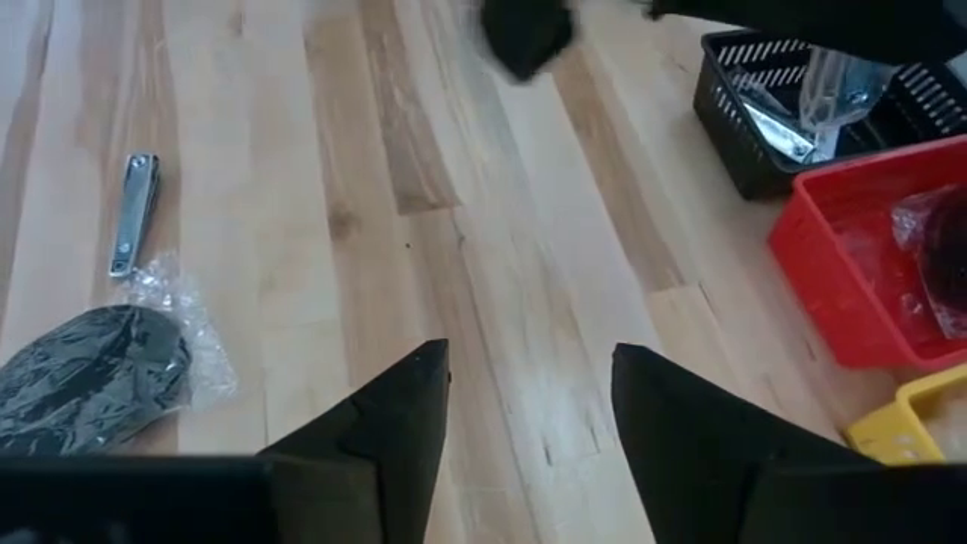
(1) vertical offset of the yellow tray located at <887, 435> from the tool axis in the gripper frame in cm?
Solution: down 10.0
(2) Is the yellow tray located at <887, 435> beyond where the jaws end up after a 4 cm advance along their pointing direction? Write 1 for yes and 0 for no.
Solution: 1
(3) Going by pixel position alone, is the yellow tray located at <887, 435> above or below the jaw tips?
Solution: below
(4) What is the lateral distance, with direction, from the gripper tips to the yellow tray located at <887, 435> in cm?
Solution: right 18.4
